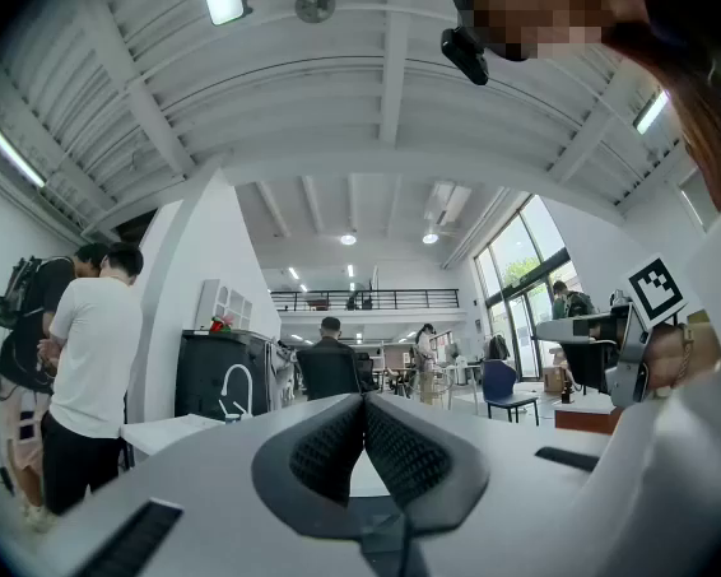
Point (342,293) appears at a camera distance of 7.50 m.
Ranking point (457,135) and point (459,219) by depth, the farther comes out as point (459,219).
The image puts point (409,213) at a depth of 6.73 m.
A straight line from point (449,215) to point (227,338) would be 7.18 m long.
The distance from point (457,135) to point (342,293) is 6.48 m.
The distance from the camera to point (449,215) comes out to 6.31 m.
